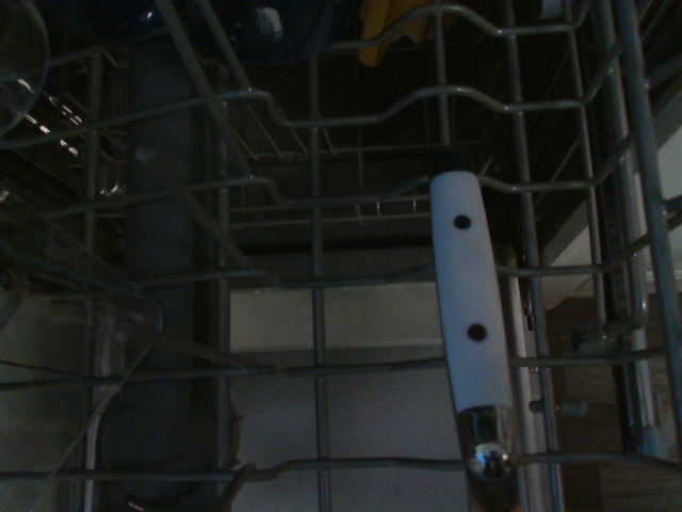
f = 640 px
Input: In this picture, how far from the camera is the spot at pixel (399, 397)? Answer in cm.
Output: 50.6 centimeters
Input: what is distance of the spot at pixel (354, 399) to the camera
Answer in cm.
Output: 50.9 centimeters
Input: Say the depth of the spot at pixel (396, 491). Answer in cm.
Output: 47.2 centimeters
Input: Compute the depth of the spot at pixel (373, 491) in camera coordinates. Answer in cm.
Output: 47.4 centimeters
